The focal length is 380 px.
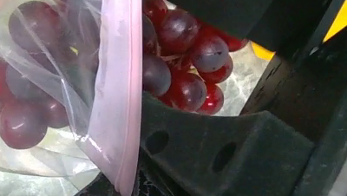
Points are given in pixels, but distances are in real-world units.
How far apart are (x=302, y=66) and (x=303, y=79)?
1.2 cm

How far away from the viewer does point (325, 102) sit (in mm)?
92

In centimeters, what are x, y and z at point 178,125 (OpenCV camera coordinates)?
(0.1, 0.8, 10.8)

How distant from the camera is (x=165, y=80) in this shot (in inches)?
6.73

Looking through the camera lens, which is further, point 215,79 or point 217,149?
point 215,79

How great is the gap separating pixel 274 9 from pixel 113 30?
6.5 centimetres

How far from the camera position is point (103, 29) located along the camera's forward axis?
135mm

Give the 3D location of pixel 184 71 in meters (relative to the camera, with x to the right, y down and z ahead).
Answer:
(0.005, -0.014, 0.195)

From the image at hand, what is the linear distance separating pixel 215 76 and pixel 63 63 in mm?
90

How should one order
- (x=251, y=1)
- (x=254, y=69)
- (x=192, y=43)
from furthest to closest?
(x=254, y=69) > (x=192, y=43) > (x=251, y=1)

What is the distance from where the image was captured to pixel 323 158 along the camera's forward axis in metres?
0.080

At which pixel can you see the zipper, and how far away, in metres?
(113,60), 0.130 metres

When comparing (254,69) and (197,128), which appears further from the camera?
(254,69)

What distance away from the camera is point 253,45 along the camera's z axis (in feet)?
1.466

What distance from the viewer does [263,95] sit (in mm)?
158

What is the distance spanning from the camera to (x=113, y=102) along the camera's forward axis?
127mm

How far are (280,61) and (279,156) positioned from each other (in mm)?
90

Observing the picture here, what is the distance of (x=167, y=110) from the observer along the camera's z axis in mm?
116
